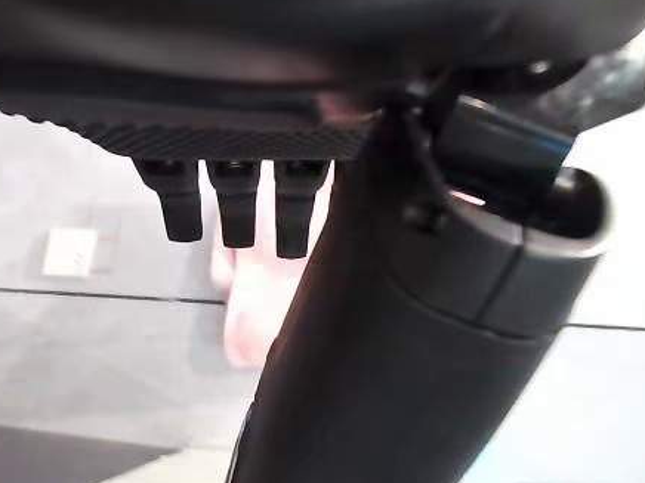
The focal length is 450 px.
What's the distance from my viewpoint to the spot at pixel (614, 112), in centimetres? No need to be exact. 5 centimetres.
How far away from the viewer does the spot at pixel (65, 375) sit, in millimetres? 738 millimetres.
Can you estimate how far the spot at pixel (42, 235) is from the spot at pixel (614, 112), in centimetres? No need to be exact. 98 centimetres.
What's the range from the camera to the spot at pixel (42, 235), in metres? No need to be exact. 0.84 metres.
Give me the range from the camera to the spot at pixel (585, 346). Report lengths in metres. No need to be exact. 0.63 metres.
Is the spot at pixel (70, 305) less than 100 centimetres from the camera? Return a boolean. True
